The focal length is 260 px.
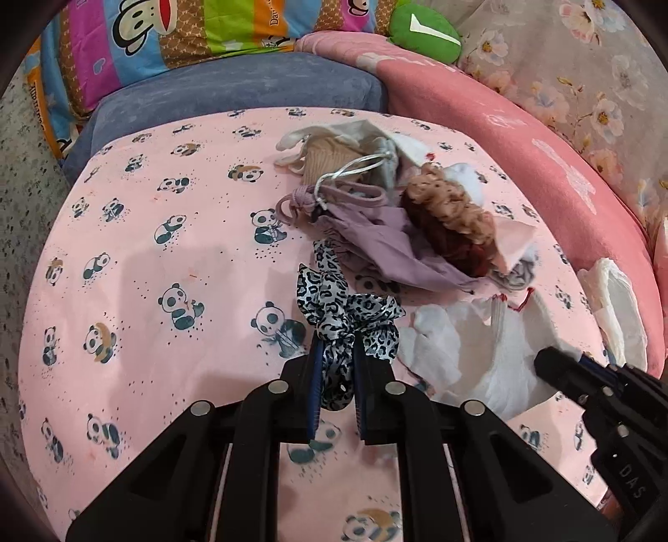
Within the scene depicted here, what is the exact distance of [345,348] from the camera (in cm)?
10.6

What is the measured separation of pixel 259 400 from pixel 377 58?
771mm

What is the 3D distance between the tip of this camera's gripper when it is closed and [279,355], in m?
0.04

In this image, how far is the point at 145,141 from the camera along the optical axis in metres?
0.24

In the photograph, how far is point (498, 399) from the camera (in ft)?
0.32

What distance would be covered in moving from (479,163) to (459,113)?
0.650ft

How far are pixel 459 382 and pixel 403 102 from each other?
2.134 feet

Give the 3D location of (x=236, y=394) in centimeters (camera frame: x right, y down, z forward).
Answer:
(-5.9, 6.9, 12.6)

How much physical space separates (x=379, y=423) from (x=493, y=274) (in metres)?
0.19

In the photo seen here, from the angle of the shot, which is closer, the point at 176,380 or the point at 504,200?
the point at 176,380

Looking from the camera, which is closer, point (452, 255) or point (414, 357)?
point (414, 357)

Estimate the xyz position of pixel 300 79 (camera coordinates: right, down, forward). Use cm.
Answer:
(-8.7, -42.8, 44.3)

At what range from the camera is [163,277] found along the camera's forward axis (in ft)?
0.50

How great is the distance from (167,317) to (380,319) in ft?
0.44

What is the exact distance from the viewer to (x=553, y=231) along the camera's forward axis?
1.226 feet

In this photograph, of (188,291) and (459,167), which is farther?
(459,167)

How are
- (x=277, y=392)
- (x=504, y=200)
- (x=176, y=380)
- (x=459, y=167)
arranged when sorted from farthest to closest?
(x=504, y=200) > (x=459, y=167) > (x=176, y=380) > (x=277, y=392)

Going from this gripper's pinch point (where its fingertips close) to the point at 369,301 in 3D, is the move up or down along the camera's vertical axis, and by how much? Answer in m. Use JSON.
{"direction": "up", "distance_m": 0.021}

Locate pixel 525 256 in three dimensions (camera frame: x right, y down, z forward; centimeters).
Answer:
(15.3, -1.4, 17.1)

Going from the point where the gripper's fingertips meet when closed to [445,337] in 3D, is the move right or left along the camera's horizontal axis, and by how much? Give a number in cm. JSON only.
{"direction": "right", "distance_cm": 5.6}

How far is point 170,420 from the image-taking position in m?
0.11

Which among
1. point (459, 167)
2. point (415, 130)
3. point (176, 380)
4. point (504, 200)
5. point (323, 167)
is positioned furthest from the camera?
point (415, 130)

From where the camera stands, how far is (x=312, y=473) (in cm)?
11.0

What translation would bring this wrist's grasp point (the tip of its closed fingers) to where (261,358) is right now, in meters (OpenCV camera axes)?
(-0.046, 0.015, 0.009)

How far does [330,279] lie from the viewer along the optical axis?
0.12 m

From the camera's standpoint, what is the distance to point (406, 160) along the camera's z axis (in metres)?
0.18

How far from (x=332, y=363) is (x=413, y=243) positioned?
96 mm
